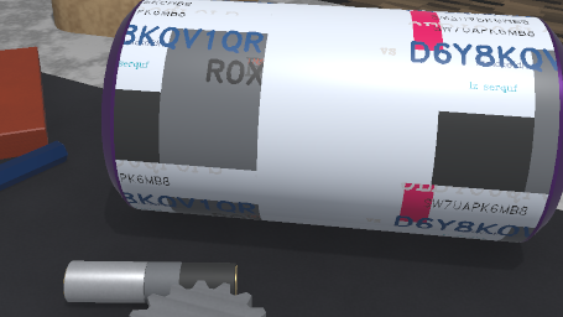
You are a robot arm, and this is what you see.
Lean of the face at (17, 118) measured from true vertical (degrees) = 90
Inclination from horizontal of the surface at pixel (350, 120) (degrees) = 66
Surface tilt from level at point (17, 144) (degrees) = 90
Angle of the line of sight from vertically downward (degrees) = 59
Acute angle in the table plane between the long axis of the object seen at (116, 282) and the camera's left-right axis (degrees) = 1
